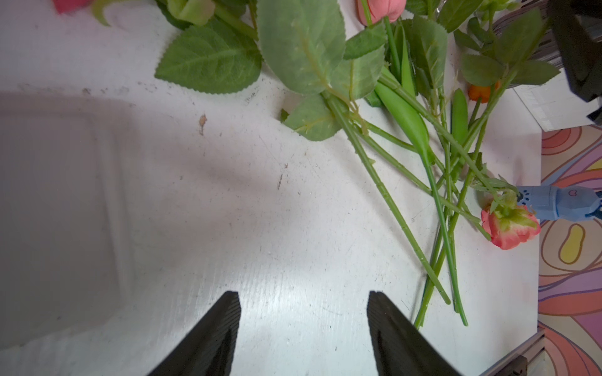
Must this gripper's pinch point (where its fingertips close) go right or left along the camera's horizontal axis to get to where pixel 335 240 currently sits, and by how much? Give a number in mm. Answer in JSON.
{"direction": "right", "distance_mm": 26}

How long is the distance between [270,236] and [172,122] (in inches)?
3.28

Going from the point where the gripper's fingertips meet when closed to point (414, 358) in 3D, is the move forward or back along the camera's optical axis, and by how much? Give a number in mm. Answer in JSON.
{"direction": "back", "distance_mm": 36}

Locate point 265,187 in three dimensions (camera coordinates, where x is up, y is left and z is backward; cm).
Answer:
(-0.1, 2.4, -13.6)

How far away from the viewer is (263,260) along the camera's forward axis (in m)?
0.14

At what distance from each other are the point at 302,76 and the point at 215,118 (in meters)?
0.05

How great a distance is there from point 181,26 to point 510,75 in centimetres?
35.4

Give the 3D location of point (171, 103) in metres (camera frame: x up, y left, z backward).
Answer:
(0.040, 0.068, -0.110)

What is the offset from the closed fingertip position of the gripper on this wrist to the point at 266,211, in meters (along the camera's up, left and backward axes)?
(0.034, 0.023, -0.041)

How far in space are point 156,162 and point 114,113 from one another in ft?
0.09

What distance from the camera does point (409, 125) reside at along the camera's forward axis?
0.18 metres

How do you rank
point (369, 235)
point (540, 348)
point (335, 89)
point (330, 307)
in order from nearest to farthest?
1. point (335, 89)
2. point (330, 307)
3. point (369, 235)
4. point (540, 348)

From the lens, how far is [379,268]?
0.20 meters

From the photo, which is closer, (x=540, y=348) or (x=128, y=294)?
(x=128, y=294)

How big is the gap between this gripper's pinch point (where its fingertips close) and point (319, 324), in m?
0.08

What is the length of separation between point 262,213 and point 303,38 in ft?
0.30

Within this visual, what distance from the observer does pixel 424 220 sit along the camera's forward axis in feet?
0.78

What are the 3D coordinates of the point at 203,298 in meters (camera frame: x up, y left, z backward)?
(-0.059, 0.055, -0.116)

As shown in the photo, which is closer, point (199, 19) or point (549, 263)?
point (199, 19)

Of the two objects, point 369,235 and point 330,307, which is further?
point 369,235

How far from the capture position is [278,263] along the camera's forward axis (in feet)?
0.46

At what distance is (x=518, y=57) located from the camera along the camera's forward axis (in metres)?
0.25

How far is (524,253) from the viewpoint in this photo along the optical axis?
44.2cm

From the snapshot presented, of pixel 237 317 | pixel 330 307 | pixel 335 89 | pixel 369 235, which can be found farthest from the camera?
pixel 369 235

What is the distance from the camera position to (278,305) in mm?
141

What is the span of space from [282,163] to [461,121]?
0.854ft

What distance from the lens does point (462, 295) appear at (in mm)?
288
